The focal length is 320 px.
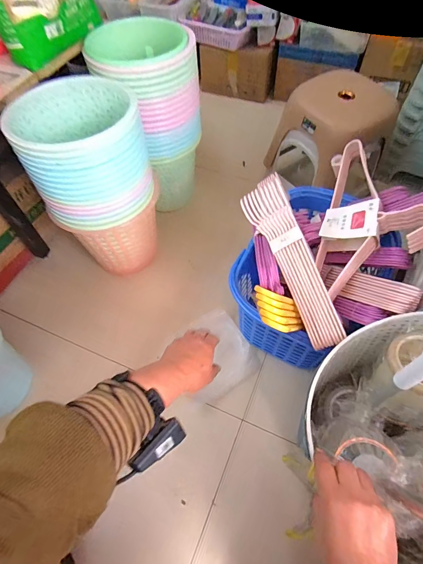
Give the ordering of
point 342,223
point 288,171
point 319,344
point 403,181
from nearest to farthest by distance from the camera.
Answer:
point 319,344, point 342,223, point 403,181, point 288,171

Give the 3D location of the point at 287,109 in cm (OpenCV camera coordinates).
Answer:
(22.0, -49.8, 92.9)

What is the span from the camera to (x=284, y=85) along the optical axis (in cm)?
137.1

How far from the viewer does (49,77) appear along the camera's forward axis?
2.399ft

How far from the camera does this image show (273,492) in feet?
2.244

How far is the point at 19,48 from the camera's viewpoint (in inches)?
26.20

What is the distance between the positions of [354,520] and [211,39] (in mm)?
1624

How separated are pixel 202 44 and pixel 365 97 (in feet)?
2.745

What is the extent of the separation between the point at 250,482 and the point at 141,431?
1.561ft

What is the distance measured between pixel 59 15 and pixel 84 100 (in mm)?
163

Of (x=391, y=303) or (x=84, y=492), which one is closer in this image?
(x=84, y=492)

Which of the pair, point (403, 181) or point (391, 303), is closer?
point (391, 303)

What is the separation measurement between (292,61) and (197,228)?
31.63 inches

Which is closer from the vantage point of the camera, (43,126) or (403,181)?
(43,126)

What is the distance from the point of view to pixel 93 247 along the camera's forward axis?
84.1cm

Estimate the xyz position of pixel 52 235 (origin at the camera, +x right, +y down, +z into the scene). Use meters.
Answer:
(-0.507, -0.148, 1.025)

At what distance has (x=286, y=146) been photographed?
1145mm

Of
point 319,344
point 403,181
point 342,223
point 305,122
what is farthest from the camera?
point 403,181

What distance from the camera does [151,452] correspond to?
1.207 feet

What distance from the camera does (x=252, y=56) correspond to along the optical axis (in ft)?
4.352

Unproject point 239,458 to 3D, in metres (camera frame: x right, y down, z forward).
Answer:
(0.063, 0.396, 0.720)

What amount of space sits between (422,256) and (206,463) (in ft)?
2.060

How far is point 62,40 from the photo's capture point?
71.4cm
